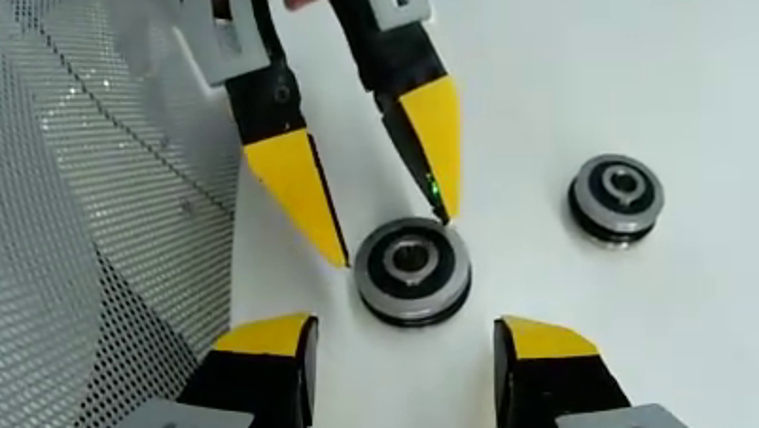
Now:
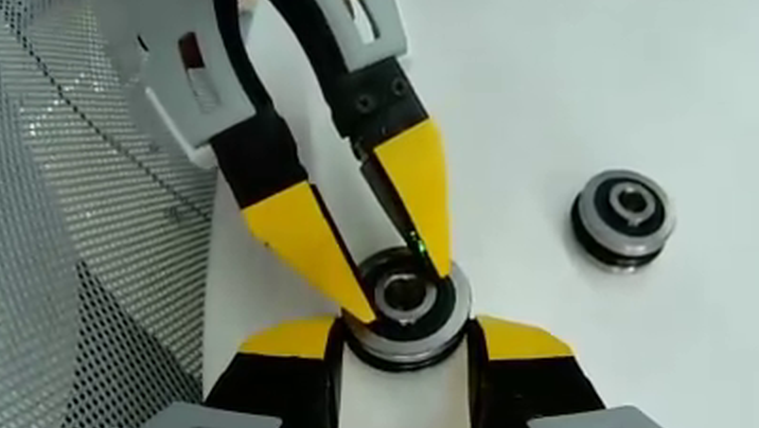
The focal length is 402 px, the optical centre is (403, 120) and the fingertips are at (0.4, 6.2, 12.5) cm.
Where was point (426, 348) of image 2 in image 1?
[429, 305]
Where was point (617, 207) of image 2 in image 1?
[610, 188]
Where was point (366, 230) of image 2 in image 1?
[377, 193]
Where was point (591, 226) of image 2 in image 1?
[585, 204]
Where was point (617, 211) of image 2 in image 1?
[610, 191]
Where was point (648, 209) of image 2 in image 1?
[638, 189]
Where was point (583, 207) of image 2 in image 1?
[579, 187]
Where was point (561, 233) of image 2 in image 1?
[558, 210]
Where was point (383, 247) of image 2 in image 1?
[395, 216]
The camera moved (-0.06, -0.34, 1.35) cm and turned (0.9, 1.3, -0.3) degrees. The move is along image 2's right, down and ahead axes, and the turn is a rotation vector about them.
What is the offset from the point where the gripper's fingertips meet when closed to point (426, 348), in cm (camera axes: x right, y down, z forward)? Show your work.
Same point in image 1: (429, 305)
Lens distortion: too large to triangulate
Estimated depth ~ 10.6 cm
Right of the camera ~ 0.7 cm
Down from the camera ~ 6.8 cm
Offset = (right, down, depth) - fingertips = (0.7, 6.8, 10.6) - (0.4, 6.2, 12.5) = (0.3, 0.6, -1.9) cm
Would closing now pinch that exact spot? yes
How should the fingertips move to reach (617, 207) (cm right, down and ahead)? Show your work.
Same point in image 1: (610, 188)
Lens distortion: too large to triangulate
Estimated depth ~ 13.4 cm
Right of the camera ~ 8.1 cm
Down from the camera ~ 3.3 cm
Offset = (right, down, depth) - fingertips = (8.1, 3.3, 13.4) - (0.4, 6.2, 12.5) = (7.7, -2.9, 0.9) cm
Would closing now pinch that exact spot? no
